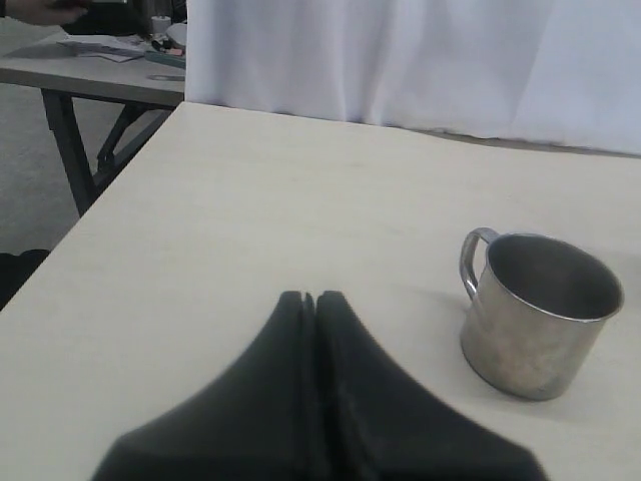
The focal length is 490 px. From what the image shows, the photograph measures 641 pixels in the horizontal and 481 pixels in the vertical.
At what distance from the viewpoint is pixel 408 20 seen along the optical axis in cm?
58.7

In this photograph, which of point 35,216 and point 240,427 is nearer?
point 240,427

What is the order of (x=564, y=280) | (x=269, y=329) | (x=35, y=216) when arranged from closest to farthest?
(x=269, y=329), (x=564, y=280), (x=35, y=216)

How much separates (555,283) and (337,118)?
1.293 feet

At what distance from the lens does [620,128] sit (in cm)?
64.2

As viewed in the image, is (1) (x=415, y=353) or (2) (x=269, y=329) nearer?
(2) (x=269, y=329)

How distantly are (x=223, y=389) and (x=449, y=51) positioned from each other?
1.983 feet

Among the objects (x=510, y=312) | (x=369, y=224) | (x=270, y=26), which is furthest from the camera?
(x=270, y=26)

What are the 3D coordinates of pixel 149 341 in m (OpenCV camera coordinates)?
(-0.115, 0.084, 0.337)

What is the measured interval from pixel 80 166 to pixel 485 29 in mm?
682

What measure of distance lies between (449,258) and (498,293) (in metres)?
0.145

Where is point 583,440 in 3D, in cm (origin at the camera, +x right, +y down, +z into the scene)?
(16.1, 13.5, 30.3)

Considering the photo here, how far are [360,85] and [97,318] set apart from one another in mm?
438

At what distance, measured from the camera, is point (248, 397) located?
0.231 feet

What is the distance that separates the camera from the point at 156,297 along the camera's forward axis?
37.1 cm

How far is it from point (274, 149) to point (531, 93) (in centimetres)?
32.6

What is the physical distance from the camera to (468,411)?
31.3 cm

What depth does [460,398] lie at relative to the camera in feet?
1.049

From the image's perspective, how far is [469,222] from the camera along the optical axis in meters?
0.494

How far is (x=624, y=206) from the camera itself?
548mm

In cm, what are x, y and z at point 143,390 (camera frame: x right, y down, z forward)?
(-10.7, 10.6, 30.5)

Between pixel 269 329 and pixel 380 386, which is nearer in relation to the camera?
pixel 380 386

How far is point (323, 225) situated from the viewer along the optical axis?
1.534 ft
